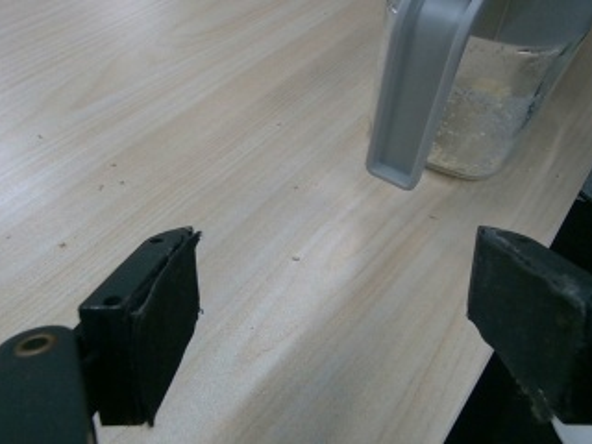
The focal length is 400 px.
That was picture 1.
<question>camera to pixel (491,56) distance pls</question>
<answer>Roughly 13.9 cm</answer>
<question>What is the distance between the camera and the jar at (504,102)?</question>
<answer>Roughly 15.5 cm</answer>
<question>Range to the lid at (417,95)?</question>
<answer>Roughly 13.3 cm</answer>
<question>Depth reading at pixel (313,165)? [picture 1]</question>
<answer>Roughly 20.1 cm</answer>
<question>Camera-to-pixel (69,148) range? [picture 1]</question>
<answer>Roughly 21.1 cm</answer>
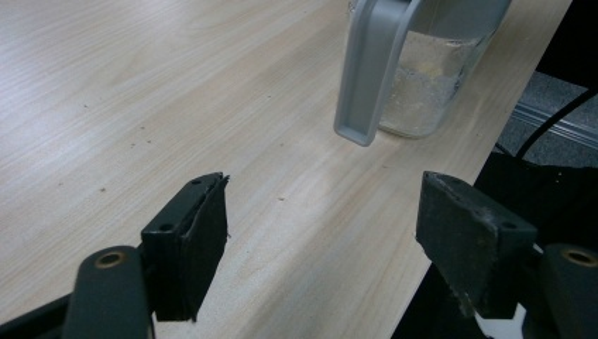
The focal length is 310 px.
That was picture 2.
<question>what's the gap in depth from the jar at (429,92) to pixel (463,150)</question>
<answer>Roughly 2.7 cm</answer>
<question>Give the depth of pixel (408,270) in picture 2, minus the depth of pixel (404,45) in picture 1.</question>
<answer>2.1 cm</answer>
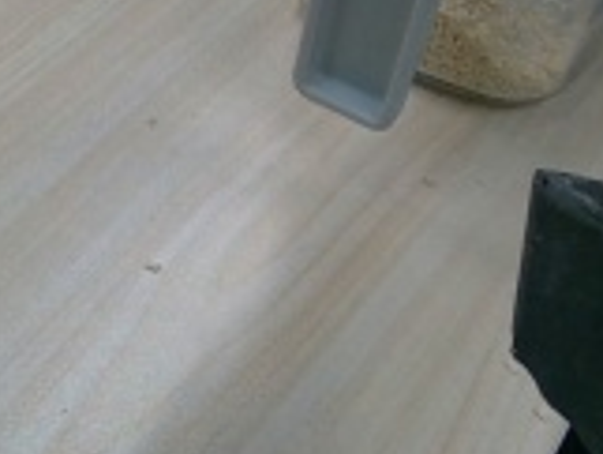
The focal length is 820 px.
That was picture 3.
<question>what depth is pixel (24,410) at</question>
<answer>Roughly 14.7 cm</answer>
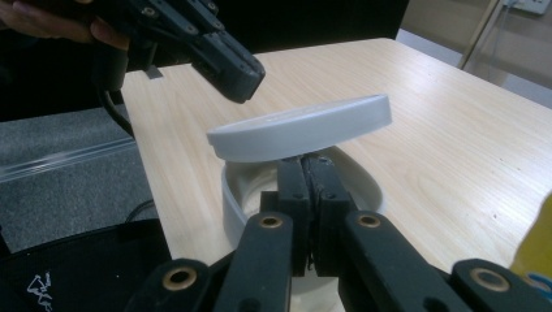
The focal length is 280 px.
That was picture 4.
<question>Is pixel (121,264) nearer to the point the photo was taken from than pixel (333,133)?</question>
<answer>No</answer>
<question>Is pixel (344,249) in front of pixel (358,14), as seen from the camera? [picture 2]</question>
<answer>No</answer>
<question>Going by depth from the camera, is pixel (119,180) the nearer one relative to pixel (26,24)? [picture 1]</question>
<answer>Yes</answer>
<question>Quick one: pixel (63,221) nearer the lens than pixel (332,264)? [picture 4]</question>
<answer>No</answer>
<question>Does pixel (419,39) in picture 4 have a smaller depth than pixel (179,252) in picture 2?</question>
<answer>No</answer>
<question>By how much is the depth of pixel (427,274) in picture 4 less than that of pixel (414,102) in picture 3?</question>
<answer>14.5 cm</answer>
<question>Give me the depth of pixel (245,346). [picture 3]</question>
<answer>Roughly 16.1 cm</answer>
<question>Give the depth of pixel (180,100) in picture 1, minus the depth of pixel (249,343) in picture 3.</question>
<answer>7.3 cm</answer>
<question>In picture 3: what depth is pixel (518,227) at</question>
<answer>Roughly 18.5 cm</answer>
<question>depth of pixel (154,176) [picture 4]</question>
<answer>Roughly 28.6 cm</answer>
